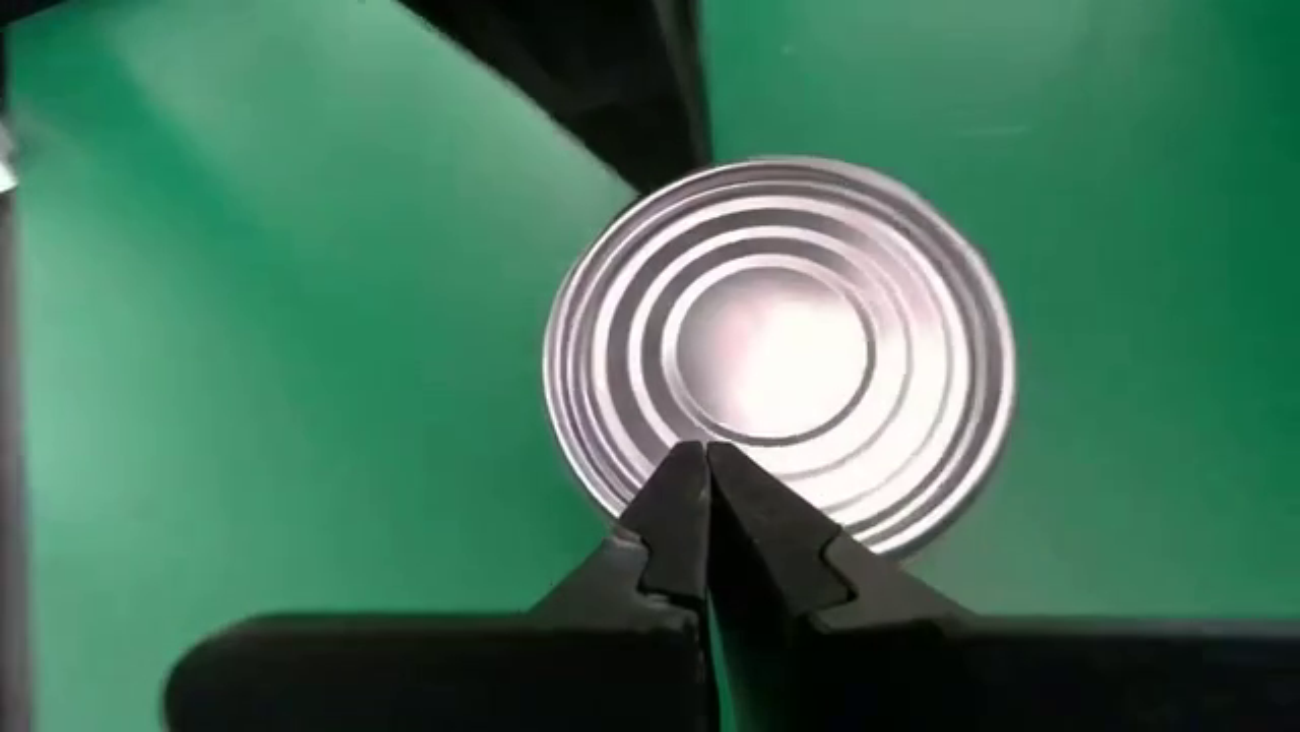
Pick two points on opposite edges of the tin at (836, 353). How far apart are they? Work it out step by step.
Actual size ≈ 8.0 cm
Edges: (550, 314), (1015, 378)
Size in the image = √((1015 − 550)² + (378 − 314)²) = 469 px
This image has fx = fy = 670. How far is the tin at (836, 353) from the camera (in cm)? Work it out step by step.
Depth = focal length × actual size / size in the image = 670 × 8.0 / 469 = 11.4 cm
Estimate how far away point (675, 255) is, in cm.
12.1
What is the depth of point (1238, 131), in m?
0.162
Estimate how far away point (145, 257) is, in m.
0.195
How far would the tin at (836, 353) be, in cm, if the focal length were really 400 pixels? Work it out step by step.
Depth = focal length × actual size / size in the image = 400 × 8.0 / 469 = 6.8 cm
